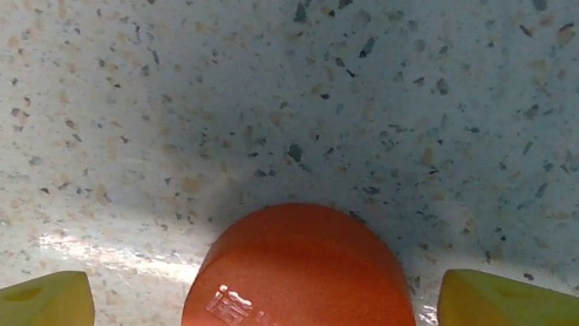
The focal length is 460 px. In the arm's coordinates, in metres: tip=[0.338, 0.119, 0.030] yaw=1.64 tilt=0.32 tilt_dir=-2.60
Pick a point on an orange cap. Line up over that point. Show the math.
Orange cap: pixel (301, 307)
Spot straight below the gripper: (264, 290)
Error right in the image ≈ 0.007 m
Error up in the image ≈ -0.003 m
Image right, in the arm's axes = (cos(yaw), sin(yaw)) = (cos(1.64), sin(1.64)) = (-0.069, 0.998)
Image up, in the arm's axes = (-sin(yaw), cos(yaw)) = (-0.998, -0.069)
Move = error right × image right + error up × image up = 0.007 × (-0.069, 0.998) + (-0.003) × (-0.998, -0.069) = (0.003, 0.007) m
Goal = tip + move = (0.338, 0.119) + (0.003, 0.007) = (0.341, 0.126) m
Length of the move = √(0.003² + 0.007²) = 0.008 m
Lined up before moving (within 0.02 m)? 0.008 < 0.02, so yes
